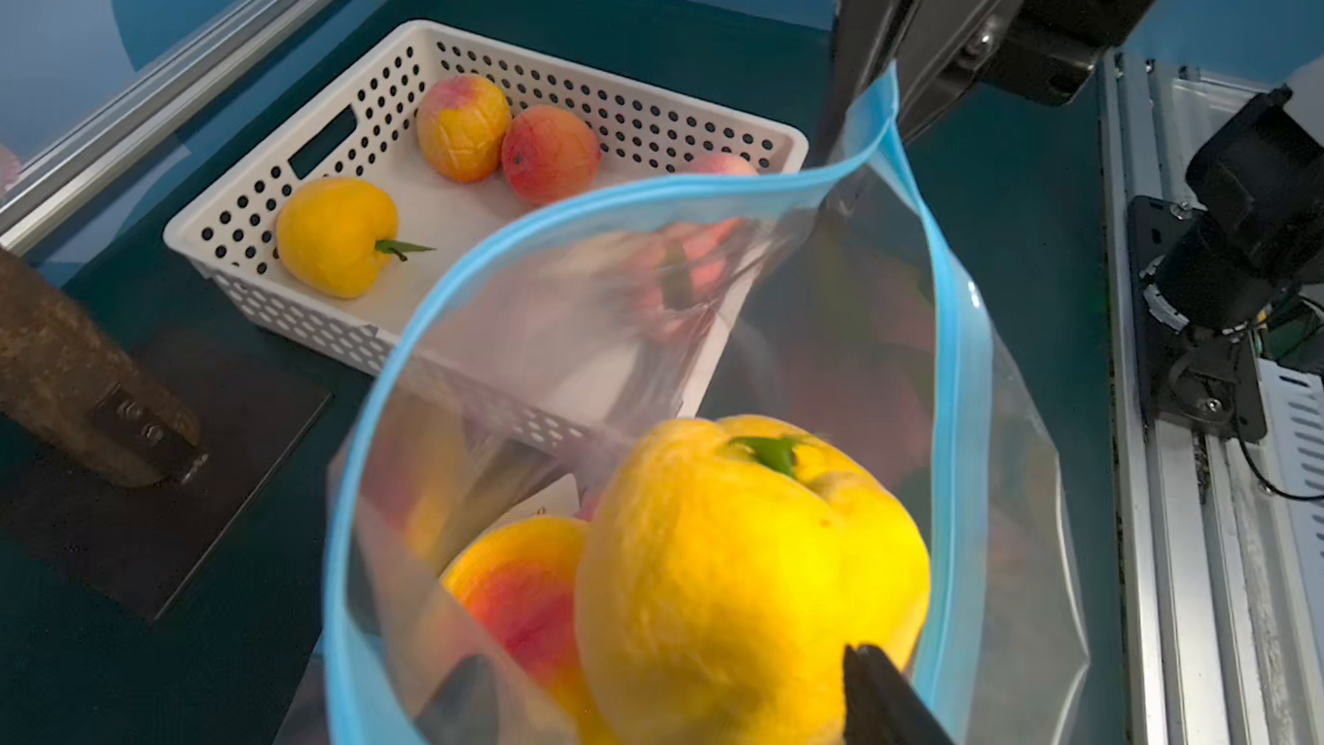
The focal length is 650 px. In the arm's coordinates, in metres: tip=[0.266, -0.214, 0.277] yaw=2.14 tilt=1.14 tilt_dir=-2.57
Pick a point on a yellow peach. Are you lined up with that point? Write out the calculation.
Yellow peach: at (749, 595)
Where the gripper would land if it went straight down: (672, 676)
Gap right in the image ≈ 0.013 m
Gap up in the image ≈ 0.009 m
Image right, in the arm's axes = (cos(yaw), sin(yaw)) = (cos(2.14), sin(2.14)) = (-0.539, 0.842)
Image up, in the arm's axes = (-sin(yaw), cos(yaw)) = (-0.842, -0.539)
Move = gap right · image right + gap up · image up = 0.013 · (-0.539, 0.842) + 0.009 · (-0.842, -0.539) = (-0.015, 0.006) m
New position = tip + move = (0.266, -0.214) + (-0.015, 0.006) = (0.251, -0.208) m
Distance to move = √((-0.015)² + 0.006²) = 0.016 m
Lined up (within 0.02 m)? 0.016 < 0.02, so yes
